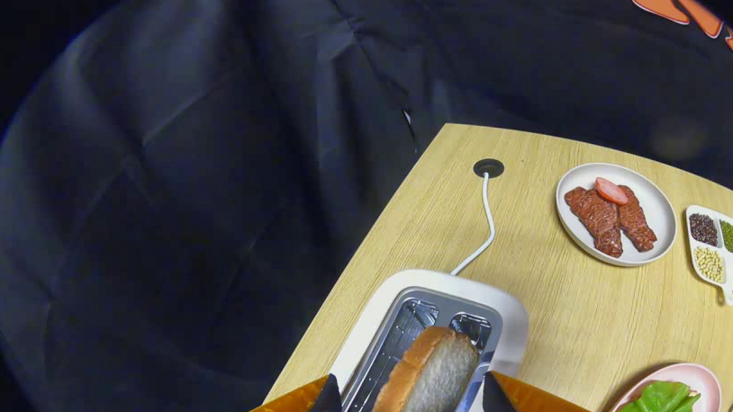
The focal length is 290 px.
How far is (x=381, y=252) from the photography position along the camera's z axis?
465 millimetres

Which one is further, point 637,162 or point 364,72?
point 364,72

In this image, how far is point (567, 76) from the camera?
18.82 inches

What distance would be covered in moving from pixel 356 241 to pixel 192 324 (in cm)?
60.5

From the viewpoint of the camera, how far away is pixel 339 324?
398mm

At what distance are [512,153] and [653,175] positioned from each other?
0.968 feet

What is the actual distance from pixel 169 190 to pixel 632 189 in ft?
2.928

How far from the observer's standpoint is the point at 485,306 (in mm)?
176

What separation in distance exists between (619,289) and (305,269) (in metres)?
0.805

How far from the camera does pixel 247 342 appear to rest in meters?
0.685

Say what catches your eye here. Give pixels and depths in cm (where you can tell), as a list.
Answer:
- pink plate [705,379]
- leafy greens [662,405]
- wooden table [590,329]: 24.8 cm
- white toaster [511,320]: 16.1 cm

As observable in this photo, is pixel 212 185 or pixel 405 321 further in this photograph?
pixel 212 185

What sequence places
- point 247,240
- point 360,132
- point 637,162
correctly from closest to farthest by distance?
point 637,162 < point 247,240 < point 360,132

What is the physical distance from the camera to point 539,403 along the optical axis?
0.075m

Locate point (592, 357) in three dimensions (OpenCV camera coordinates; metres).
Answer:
(0.259, 0.190, 0.221)

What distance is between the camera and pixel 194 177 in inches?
23.38

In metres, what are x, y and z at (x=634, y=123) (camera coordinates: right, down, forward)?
(0.549, -0.249, 0.417)

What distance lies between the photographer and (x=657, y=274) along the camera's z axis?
245 mm
